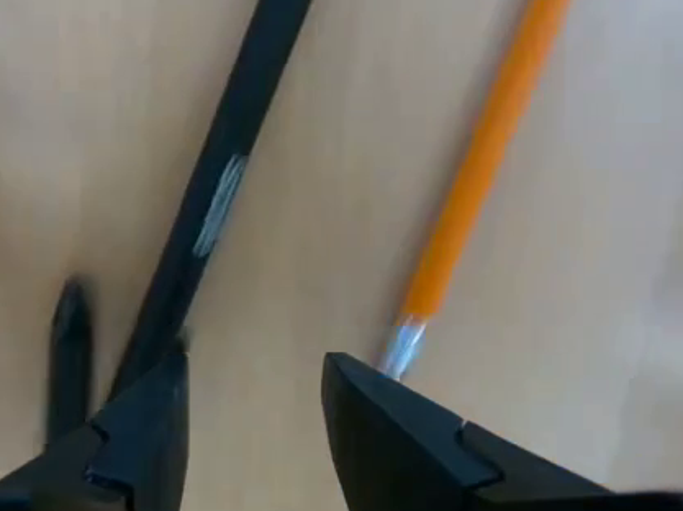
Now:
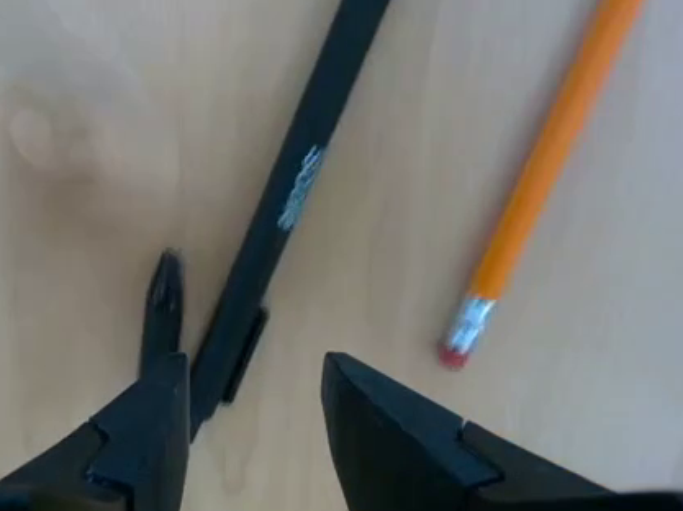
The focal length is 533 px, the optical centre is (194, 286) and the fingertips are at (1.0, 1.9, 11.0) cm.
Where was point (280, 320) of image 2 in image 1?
[203, 347]
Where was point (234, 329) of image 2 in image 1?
[155, 354]
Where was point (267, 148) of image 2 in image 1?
[180, 161]
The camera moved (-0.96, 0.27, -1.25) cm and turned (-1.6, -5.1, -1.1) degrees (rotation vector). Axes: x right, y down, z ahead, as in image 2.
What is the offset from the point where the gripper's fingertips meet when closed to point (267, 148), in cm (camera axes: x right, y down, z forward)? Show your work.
Same point in image 1: (180, 161)
Lens distortion: small
With the camera's turn undone = (180, 161) rotated by (1.6, 5.1, 1.1) degrees = (230, 145)
Shift in x = 230 - 267 = -37 px
Pixels from centre = 230 - 194 = 36 px
Depth = (focal length · move right - pixels from centre · move ahead) / shift = (533 · (-0.96) - 36 · (-1.25)) / (-37) = (-511.68 - (-45)) / (-37) = -466.68 / (-37) = 12.6 cm
Right of the camera = (x - centre x) · depth / focal length = (267 - 194) · 12.6 / 533 = 1.7 cm
Down from the camera = (y - centre y) · depth / focal length = (148 - 286) · 12.6 / 533 = -3.3 cm
From the fingertips = (right, down, depth) - fingertips = (1.7, -3.3, 12.6) - (1.0, 1.9, 11.0) = (0.7, -5.2, 1.6) cm
If I closed now, would that point be between the fingertips? no
